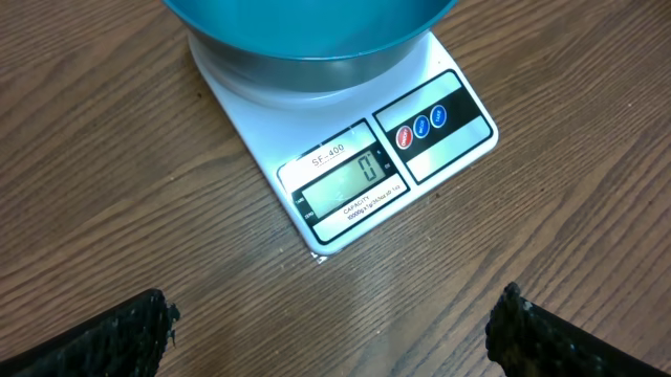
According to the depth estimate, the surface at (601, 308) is 22.5 cm from the camera.
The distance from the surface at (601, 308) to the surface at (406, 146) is 17.0 cm.
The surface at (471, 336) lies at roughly 21.5 cm from the camera.
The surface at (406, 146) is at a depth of 22.3 cm.
